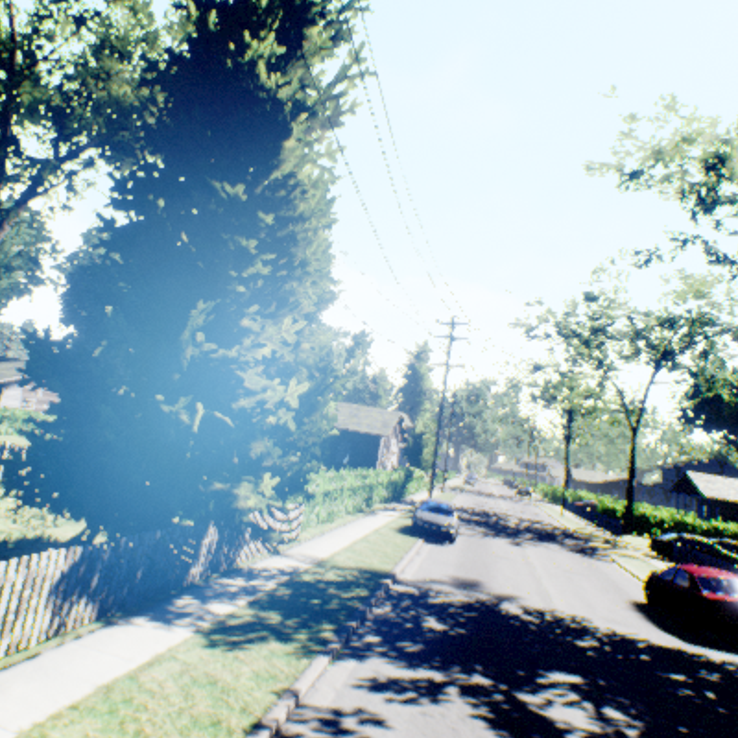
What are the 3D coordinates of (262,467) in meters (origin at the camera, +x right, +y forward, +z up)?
(-2.28, 12.40, -2.02)

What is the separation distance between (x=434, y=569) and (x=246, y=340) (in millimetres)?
11399

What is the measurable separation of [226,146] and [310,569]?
10.8 m

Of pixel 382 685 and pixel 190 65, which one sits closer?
pixel 382 685

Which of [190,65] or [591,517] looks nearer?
[190,65]

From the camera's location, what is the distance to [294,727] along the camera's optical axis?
24.7ft

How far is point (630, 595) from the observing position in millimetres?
22467

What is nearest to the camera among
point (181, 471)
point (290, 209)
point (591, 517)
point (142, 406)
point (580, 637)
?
point (181, 471)

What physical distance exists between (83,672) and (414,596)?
9.62m

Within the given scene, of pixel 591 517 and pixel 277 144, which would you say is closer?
pixel 277 144

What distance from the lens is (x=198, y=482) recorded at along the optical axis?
1143cm

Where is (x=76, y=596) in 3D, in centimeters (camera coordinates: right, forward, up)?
(-444, 878, -340)

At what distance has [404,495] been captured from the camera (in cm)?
4657

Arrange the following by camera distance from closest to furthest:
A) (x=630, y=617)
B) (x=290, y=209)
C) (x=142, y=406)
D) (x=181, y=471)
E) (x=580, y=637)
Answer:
(x=181, y=471) < (x=142, y=406) < (x=290, y=209) < (x=580, y=637) < (x=630, y=617)

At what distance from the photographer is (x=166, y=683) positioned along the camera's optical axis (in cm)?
766

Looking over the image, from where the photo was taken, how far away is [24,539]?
1348cm

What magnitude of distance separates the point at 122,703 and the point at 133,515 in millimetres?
4493

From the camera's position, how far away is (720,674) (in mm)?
14049

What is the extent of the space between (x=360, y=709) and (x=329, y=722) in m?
0.70

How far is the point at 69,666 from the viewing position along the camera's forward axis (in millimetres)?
7523

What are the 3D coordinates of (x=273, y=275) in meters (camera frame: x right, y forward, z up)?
(-2.32, 13.77, 2.26)

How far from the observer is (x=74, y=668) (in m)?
7.51

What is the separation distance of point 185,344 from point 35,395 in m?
42.9
